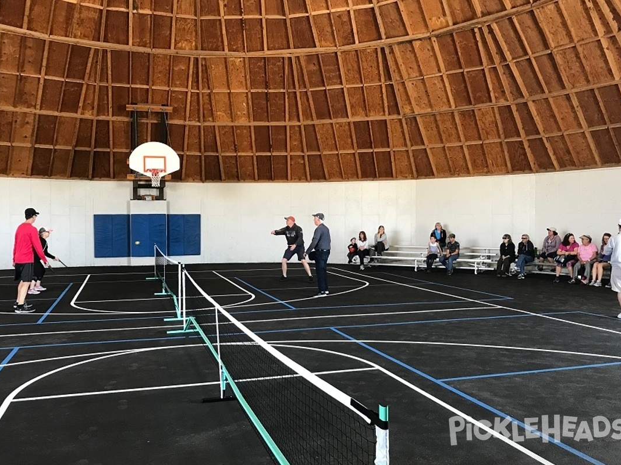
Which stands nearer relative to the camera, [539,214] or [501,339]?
[501,339]

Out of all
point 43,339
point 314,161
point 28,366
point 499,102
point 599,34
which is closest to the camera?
point 28,366

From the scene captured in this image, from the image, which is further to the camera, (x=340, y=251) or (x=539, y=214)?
(x=340, y=251)

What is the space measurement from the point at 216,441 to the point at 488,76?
1780cm

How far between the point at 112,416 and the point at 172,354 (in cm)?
267

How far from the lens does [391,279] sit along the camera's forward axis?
62.2 feet

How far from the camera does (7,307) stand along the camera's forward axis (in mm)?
13099

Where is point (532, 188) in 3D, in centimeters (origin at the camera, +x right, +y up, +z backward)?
(847, 170, -2123)

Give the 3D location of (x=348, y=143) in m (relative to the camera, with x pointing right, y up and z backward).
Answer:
(1.64, 3.85, -24.12)

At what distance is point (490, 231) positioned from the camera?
73.7ft

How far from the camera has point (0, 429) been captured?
5.61 m

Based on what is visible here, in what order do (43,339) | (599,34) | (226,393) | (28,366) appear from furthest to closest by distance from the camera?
(599,34), (43,339), (28,366), (226,393)

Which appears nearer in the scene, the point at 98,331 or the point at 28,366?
the point at 28,366

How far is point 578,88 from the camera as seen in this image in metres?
17.9

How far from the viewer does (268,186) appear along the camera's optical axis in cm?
2569

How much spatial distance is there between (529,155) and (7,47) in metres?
19.3

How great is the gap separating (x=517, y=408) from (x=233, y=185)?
67.7 ft

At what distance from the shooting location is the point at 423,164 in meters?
23.7

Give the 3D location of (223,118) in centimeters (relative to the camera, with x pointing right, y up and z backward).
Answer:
(-374, 490, -2378)

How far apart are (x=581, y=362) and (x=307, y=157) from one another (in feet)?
59.4

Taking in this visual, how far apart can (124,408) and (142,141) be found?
19046 mm

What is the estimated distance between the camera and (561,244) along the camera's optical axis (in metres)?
19.5

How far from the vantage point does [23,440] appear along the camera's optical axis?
17.6 feet
